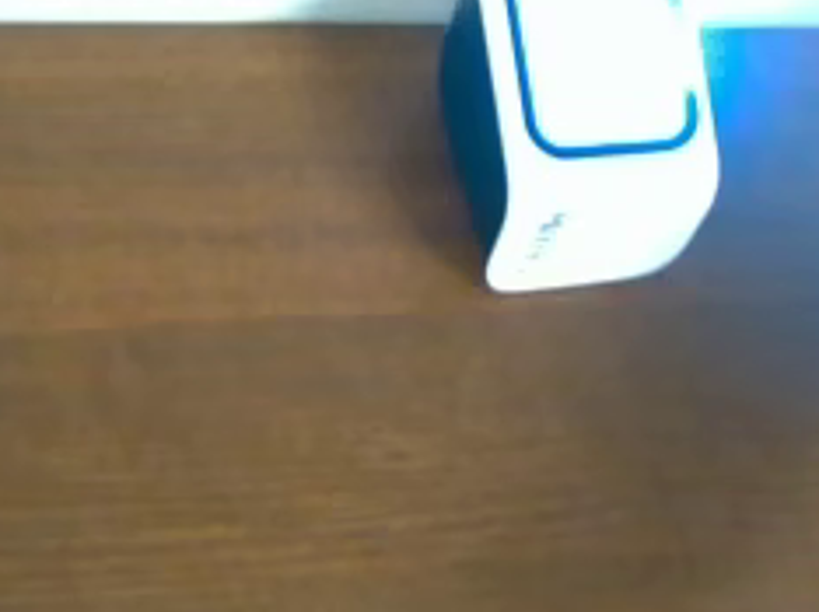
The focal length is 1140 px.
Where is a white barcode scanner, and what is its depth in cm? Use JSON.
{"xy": [575, 103], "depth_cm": 44.1}
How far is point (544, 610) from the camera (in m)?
0.429
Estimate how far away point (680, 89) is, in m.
0.451
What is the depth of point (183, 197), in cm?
47.9
